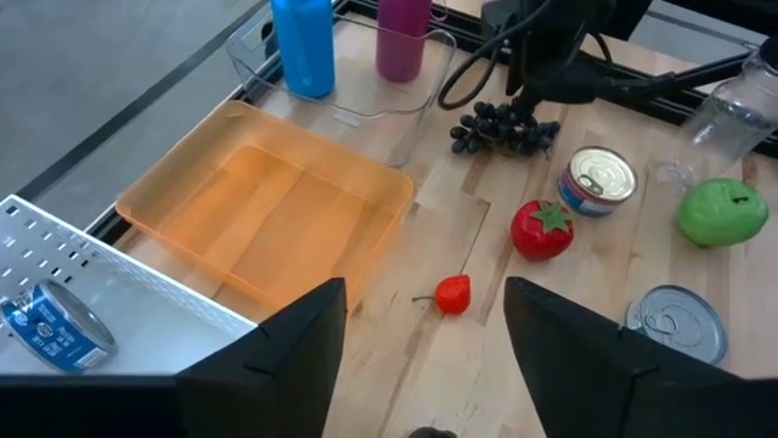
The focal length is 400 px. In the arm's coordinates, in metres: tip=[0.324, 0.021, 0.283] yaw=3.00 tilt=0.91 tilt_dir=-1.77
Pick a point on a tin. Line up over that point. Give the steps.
Tin: pixel (671, 315)
Going straight down, the gripper lands at: (381, 416)
Error right in the picture ≈ 0.297 m
Error up in the picture ≈ 0.092 m
Picture right, in the arm's axes = (cos(yaw), sin(yaw)) = (cos(3.00), sin(3.00)) = (-0.990, 0.141)
Picture up, in the arm's axes = (-sin(yaw), cos(yaw)) = (-0.141, -0.990)
Move = error right × picture right + error up × picture up = 0.297 × (-0.990, 0.141) + 0.092 × (-0.141, -0.990) = (-0.307, -0.049) m
Target = tip + move = (0.324, 0.021) + (-0.307, -0.049) = (0.017, -0.028) m
Length of the move = √((-0.307)² + (-0.049)²) = 0.311 m
Lined up before moving (within 0.02 m)? 0.311 ≥ 0.02, so no
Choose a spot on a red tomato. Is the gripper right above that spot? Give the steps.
Red tomato: pixel (541, 225)
Going straight down, the gripper lands at: (381, 416)
Error right in the picture ≈ 0.164 m
Error up in the picture ≈ 0.178 m
Picture right, in the arm's axes = (cos(yaw), sin(yaw)) = (cos(3.00), sin(3.00)) = (-0.990, 0.141)
Picture up, in the arm's axes = (-sin(yaw), cos(yaw)) = (-0.141, -0.990)
Move = error right × picture right + error up × picture up = 0.164 × (-0.990, 0.141) + 0.178 × (-0.141, -0.990) = (-0.187, -0.153) m
Target = tip + move = (0.324, 0.021) + (-0.187, -0.153) = (0.137, -0.132) m
Length of the move = √((-0.187)² + (-0.153)²) = 0.242 m
Lined up (within 0.02 m)? 0.242 ≥ 0.02, so no
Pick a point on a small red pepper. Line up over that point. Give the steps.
Small red pepper: pixel (452, 291)
Going straight down, the gripper lands at: (381, 416)
Error right in the picture ≈ 0.069 m
Error up in the picture ≈ 0.112 m
Picture right, in the arm's axes = (cos(yaw), sin(yaw)) = (cos(3.00), sin(3.00)) = (-0.990, 0.141)
Picture up, in the arm's axes = (-sin(yaw), cos(yaw)) = (-0.141, -0.990)
Move = error right × picture right + error up × picture up = 0.069 × (-0.990, 0.141) + 0.112 × (-0.141, -0.990) = (-0.084, -0.101) m
Target = tip + move = (0.324, 0.021) + (-0.084, -0.101) = (0.240, -0.080) m
Length of the move = √((-0.084)² + (-0.101)²) = 0.131 m
Lined up before moving (within 0.02 m)? 0.131 ≥ 0.02, so no
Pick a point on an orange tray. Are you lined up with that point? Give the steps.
Orange tray: pixel (260, 200)
Going straight down, the gripper lands at: (381, 416)
Error right in the picture ≈ -0.151 m
Error up in the picture ≈ 0.235 m
Picture right, in the arm's axes = (cos(yaw), sin(yaw)) = (cos(3.00), sin(3.00)) = (-0.990, 0.141)
Picture up, in the arm's axes = (-sin(yaw), cos(yaw)) = (-0.141, -0.990)
Move = error right × picture right + error up × picture up = -0.151 × (-0.990, 0.141) + 0.235 × (-0.141, -0.990) = (0.116, -0.254) m
Target = tip + move = (0.324, 0.021) + (0.116, -0.254) = (0.440, -0.233) m
Length of the move = √(0.116² + (-0.254)²) = 0.279 m
Lined up (within 0.02 m)? 0.279 ≥ 0.02, so no
